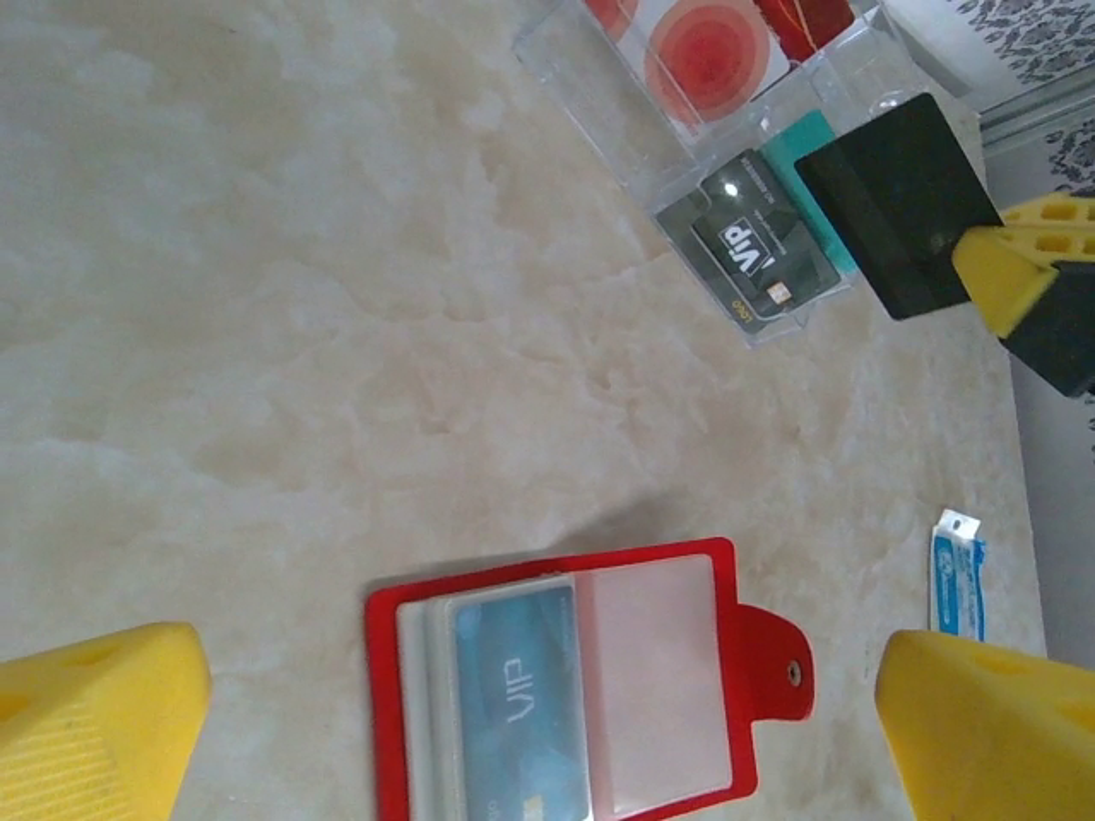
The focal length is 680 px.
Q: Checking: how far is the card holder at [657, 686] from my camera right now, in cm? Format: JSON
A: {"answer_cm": 27.3}
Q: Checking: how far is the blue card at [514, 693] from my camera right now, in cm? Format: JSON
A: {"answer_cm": 23.4}
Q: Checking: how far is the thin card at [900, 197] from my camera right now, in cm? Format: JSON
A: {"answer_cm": 25.8}
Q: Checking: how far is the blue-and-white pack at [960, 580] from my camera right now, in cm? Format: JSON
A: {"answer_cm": 49.2}
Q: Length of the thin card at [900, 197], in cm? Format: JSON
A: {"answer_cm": 7.9}
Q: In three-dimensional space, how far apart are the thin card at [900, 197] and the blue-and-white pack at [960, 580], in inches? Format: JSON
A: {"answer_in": 14.0}
